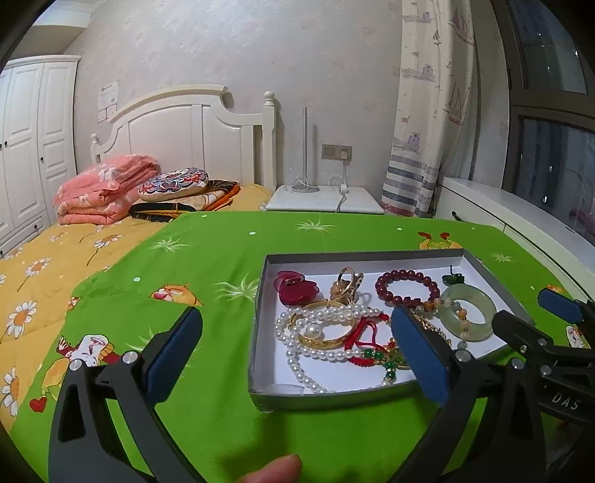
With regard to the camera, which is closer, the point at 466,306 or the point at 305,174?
the point at 466,306

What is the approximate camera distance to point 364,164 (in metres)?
1.268

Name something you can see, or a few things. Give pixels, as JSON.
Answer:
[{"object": "pearl strand", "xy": [316, 334]}]

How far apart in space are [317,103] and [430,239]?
1097mm

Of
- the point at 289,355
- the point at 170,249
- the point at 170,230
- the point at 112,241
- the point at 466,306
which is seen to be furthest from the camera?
the point at 112,241

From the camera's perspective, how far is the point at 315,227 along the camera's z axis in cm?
41.6

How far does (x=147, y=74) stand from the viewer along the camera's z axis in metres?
1.010

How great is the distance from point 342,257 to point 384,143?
1204mm

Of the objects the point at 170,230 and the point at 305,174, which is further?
the point at 305,174

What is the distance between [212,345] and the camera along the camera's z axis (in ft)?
0.609

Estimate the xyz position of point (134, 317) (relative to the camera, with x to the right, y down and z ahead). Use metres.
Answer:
(-0.184, 0.082, 0.202)

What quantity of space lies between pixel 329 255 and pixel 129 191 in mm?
1256

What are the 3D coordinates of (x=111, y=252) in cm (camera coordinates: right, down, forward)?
(-69.0, 2.9, 65.0)

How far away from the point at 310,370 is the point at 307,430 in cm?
5.2

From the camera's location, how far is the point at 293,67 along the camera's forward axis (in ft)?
3.364

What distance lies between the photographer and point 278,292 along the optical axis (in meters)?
0.248

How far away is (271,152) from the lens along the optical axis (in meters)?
1.231

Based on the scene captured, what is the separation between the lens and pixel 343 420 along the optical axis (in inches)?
4.99
